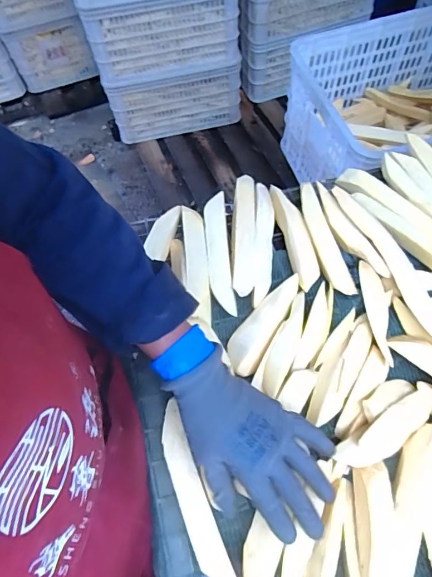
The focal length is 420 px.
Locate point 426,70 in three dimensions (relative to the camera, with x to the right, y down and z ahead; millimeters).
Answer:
(518, -541, 990)

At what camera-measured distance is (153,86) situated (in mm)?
1468

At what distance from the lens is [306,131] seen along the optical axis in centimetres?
92.3

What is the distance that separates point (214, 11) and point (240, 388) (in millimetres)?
1292

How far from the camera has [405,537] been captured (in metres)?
0.438

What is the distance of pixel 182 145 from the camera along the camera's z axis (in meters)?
1.669

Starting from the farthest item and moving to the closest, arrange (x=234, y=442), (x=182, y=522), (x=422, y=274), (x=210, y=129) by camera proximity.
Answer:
(x=210, y=129)
(x=422, y=274)
(x=182, y=522)
(x=234, y=442)

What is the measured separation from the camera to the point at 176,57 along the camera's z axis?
1395 mm

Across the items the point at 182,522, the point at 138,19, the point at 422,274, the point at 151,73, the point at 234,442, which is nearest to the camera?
the point at 234,442

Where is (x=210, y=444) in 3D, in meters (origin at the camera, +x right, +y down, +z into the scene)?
(-0.006, 0.139, 0.403)

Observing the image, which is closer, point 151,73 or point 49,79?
point 151,73

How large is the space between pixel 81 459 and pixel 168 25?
4.686ft

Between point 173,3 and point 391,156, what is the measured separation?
100.0 centimetres

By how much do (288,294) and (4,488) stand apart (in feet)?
1.356

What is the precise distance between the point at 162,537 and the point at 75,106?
183.6cm

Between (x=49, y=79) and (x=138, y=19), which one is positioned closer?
(x=138, y=19)

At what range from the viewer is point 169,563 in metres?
0.441

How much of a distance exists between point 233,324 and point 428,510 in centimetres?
27.9

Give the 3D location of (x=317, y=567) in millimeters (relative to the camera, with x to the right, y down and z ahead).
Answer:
(92, 250, 415)

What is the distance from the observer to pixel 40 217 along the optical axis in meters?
0.356

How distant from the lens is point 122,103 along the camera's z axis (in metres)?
1.530

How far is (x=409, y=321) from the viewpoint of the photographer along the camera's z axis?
1.762 feet

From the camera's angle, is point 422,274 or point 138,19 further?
point 138,19
